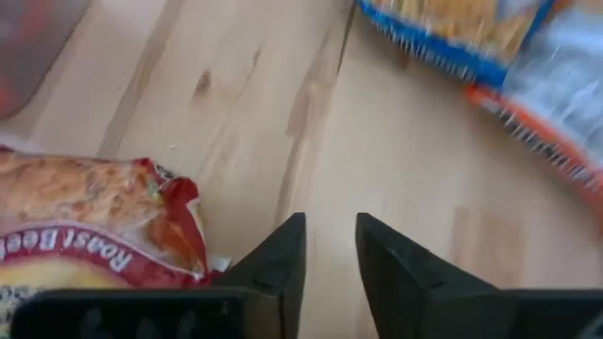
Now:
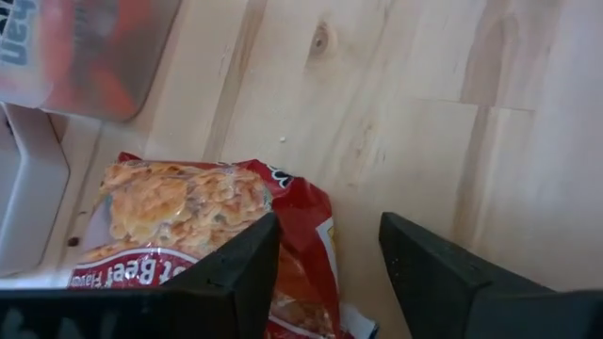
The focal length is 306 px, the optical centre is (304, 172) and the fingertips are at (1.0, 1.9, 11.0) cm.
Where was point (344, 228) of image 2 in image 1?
[212, 207]
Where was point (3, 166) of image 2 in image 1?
out of view
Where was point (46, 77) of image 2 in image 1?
out of view
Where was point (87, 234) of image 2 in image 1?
out of view
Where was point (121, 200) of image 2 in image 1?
[12, 184]
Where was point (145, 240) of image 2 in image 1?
[44, 216]
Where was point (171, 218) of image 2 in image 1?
[70, 199]
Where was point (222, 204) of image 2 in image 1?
[120, 189]
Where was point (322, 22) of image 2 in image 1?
[206, 72]
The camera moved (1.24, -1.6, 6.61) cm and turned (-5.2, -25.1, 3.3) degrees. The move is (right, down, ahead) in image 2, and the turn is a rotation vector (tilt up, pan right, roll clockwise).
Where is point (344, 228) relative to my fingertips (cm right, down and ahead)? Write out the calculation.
In image 1: (212, 207)
Lens distortion: small
Without the rotation = (212, 207) rotated by (5.2, 25.1, -3.3) degrees = (350, 179)
Disparity in y = 179 - 228 = -49 px
Pixels from centre = 179 - 172 = 7 px
Depth = (focal length · move down - pixels from centre · move ahead) / disparity = (306 · (-1.6) - 7 · 6.61) / (-49) = (-489.6 - 46.27) / (-49) = -535.87 / (-49) = 10.9 cm
Right of the camera = (x - centre x) · depth / focal length = (344 - 304) · 10.9 / 306 = 1.4 cm
Down from the camera = (y - centre y) · depth / focal length = (228 - 172) · 10.9 / 306 = 2.0 cm
From the fingertips = (right, down, depth) - fingertips = (1.4, 2.0, 10.9) - (1.0, 1.9, 11.0) = (0.4, 0.1, -0.1) cm
Is that point where the fingertips would close? yes
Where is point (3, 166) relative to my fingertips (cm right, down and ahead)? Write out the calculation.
In image 1: out of view, so can't triangulate
Depth ≈ 17.5 cm
Right of the camera ≈ -17.4 cm
Down from the camera ≈ -0.4 cm
From the fingertips = (right, down, depth) - fingertips = (-17.4, -0.4, 17.5) - (1.0, 1.9, 11.0) = (-18.4, -2.3, 6.5) cm
Is that point where the fingertips would close? no
